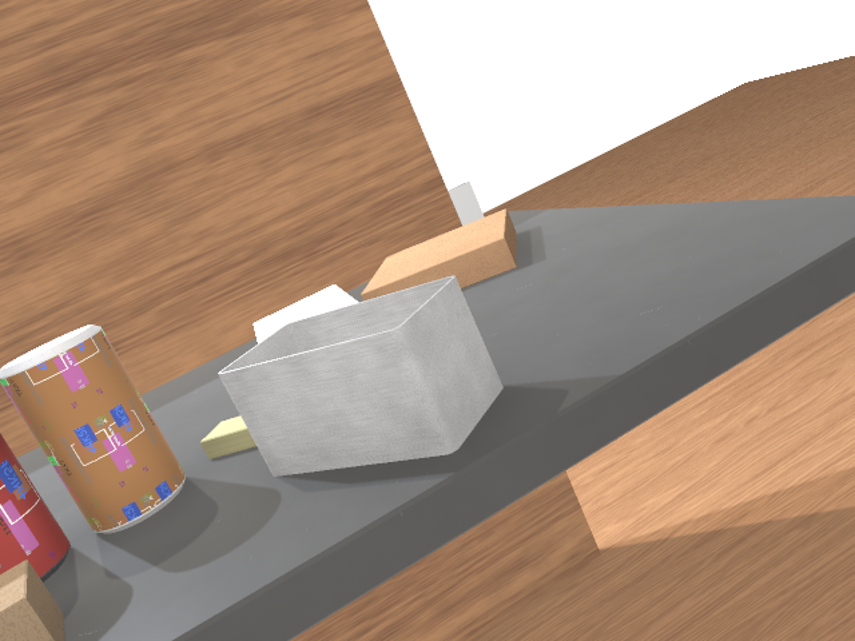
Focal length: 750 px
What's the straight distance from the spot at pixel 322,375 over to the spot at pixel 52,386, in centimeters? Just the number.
17
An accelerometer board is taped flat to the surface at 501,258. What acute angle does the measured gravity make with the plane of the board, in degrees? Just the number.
0
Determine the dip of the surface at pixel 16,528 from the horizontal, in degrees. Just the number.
90
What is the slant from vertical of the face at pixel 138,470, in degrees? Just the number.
0
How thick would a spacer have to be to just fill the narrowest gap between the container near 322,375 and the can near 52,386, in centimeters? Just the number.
8
